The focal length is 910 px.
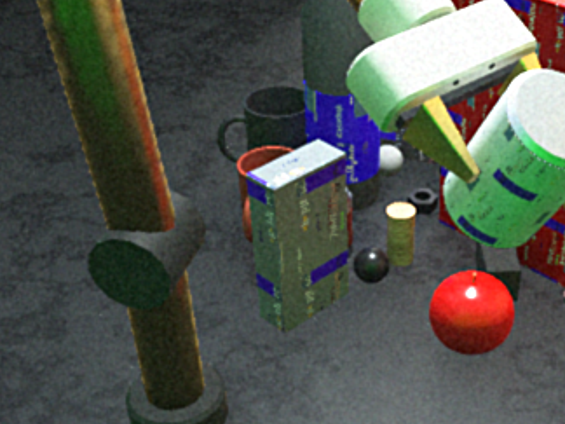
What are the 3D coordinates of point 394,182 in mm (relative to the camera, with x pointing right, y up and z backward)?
(144, 38, -1159)

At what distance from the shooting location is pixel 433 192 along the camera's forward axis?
110.2cm

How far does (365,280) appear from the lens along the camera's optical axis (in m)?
0.97

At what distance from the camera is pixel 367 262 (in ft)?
3.16

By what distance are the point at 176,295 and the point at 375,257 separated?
0.29 metres

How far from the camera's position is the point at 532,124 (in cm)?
53.2

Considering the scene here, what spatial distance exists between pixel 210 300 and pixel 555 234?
37.5 centimetres

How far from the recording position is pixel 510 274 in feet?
3.04

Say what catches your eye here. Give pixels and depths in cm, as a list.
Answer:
- can [529,157]: 53.1 cm
- cylinder [400,234]: 98.7 cm
- box [300,234]: 88.2 cm

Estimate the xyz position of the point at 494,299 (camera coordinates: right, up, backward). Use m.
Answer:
(0.200, -0.082, -0.842)

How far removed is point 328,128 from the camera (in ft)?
3.44

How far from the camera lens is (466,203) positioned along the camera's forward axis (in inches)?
23.45

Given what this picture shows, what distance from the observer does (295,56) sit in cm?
149.2
